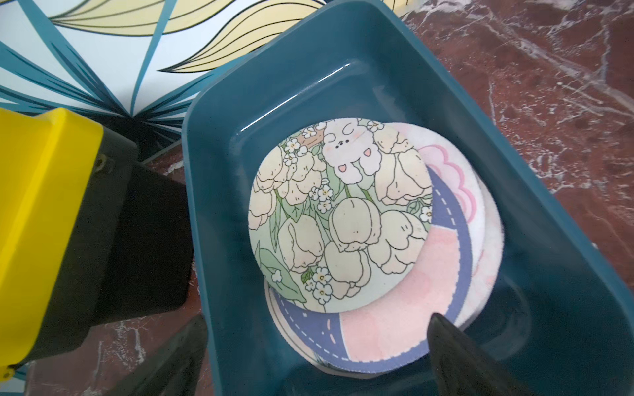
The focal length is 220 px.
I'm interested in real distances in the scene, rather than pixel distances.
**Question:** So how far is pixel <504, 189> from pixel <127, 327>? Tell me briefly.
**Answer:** Estimated: 0.435 meters.

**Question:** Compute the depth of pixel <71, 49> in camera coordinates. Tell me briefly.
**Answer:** That's 0.251 meters.

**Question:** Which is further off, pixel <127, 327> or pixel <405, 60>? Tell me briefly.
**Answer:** It would be pixel <127, 327>.

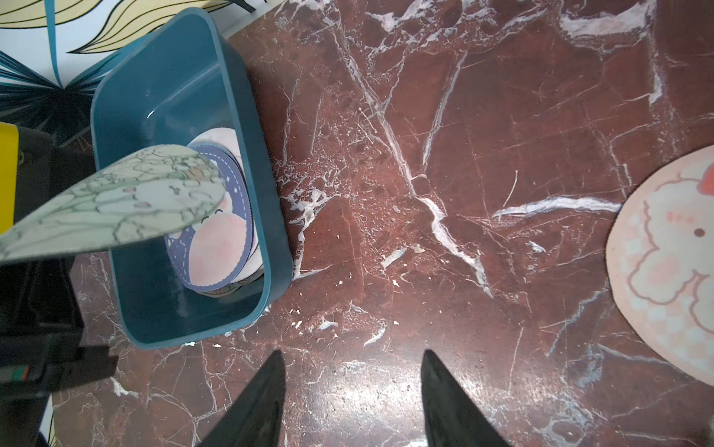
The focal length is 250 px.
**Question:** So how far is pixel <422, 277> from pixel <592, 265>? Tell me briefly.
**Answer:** Estimated: 0.145 meters.

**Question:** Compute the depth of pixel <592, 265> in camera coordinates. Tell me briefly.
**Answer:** That's 0.219 meters.

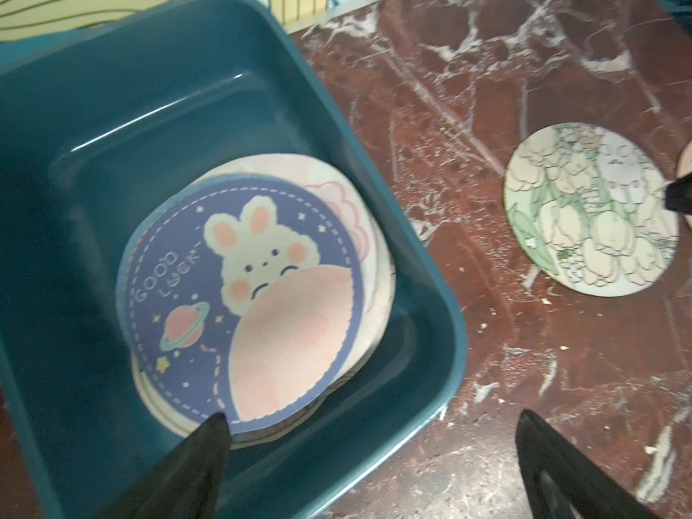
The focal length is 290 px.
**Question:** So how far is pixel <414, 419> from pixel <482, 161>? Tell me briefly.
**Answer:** Estimated: 0.243 meters.

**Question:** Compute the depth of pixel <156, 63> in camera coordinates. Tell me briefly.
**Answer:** That's 0.267 meters.

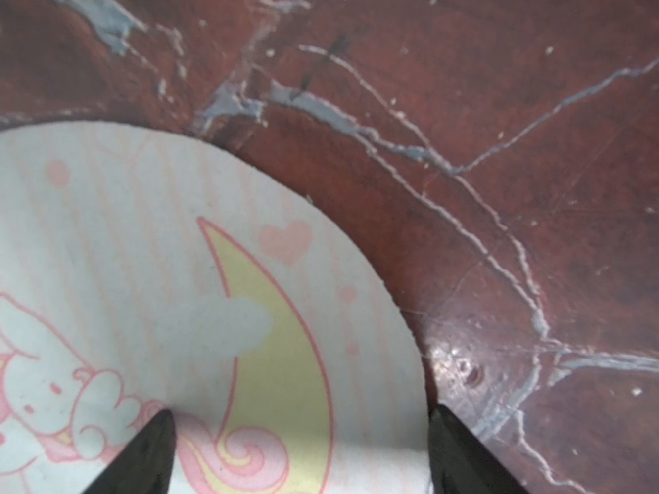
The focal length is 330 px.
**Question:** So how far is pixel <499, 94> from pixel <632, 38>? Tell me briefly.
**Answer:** Estimated: 0.029 meters.

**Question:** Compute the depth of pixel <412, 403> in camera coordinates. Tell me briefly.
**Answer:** That's 0.097 meters.

